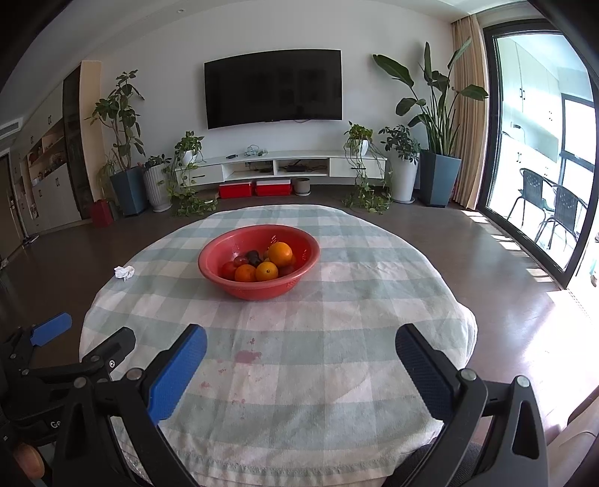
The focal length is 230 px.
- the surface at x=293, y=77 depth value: 1.691 meters.
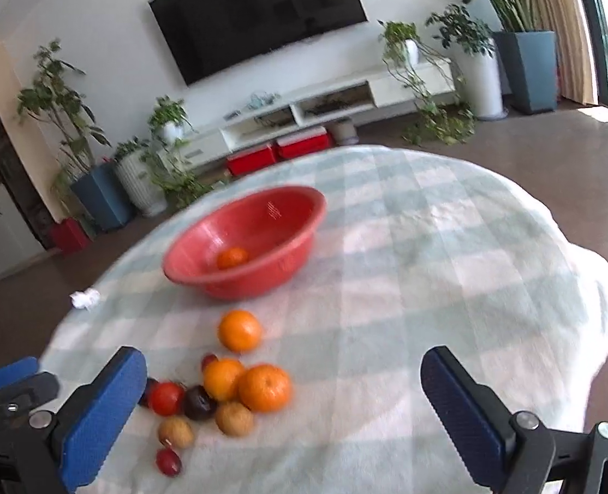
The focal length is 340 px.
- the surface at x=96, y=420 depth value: 0.066 meters.
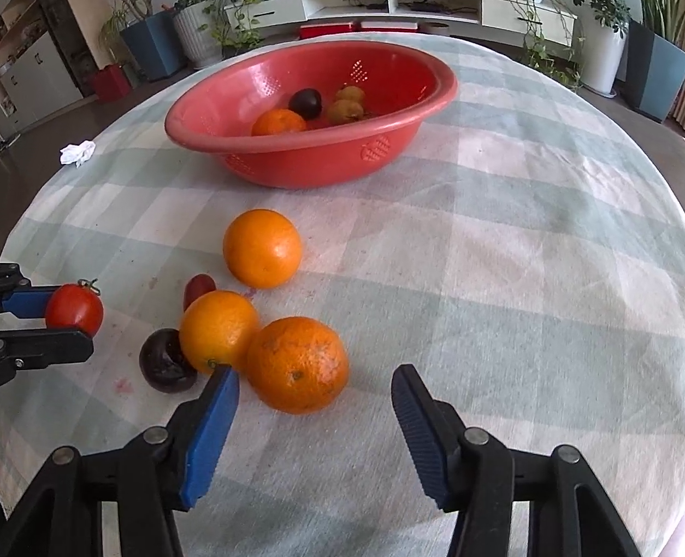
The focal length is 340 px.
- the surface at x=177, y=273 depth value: 0.182 meters.
